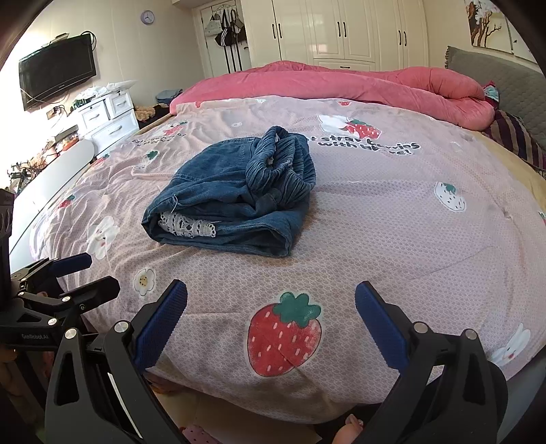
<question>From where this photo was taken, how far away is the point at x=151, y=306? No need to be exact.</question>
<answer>79 millimeters</answer>
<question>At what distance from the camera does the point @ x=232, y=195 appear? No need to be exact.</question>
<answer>187 millimeters</answer>
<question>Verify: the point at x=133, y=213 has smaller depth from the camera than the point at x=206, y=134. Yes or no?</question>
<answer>yes</answer>
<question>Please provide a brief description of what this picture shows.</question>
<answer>The picture shows a bedroom in which a crumpled dark blue garment lies on a bed with a strawberry-print sheet, with black gripper parts visible in the foreground.</answer>
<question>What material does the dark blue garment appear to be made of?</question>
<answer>Denim or a similar fabric.</answer>
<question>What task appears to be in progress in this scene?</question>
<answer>A garment on the bed appears to be about to be handled, possibly for folding.</answer>
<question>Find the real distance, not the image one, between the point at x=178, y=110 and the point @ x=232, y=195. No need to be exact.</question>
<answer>919 millimeters</answer>
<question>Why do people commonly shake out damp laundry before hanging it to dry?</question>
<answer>Shaking out damp laundry helps to reduce wrinkles and allows it to dry more evenly.</answer>
